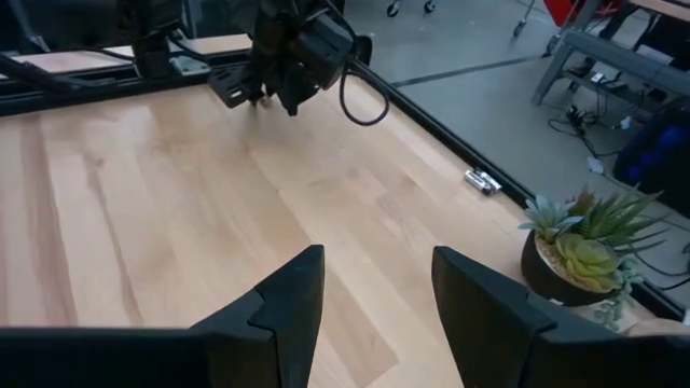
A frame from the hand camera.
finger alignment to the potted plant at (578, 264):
Right: 22 centimeters, down: 13 centimeters
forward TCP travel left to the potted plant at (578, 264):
20 centimeters
